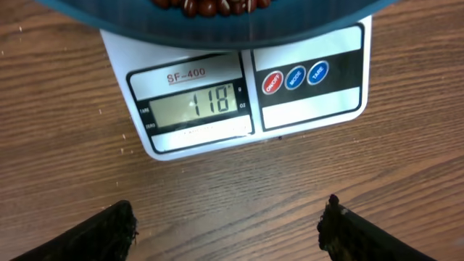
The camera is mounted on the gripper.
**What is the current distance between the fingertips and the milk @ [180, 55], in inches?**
No milk visible.

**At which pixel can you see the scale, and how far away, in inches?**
[312, 109], 6.1 in

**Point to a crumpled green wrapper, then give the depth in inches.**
No crumpled green wrapper in view.

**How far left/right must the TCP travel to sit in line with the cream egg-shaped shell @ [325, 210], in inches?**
Not visible.

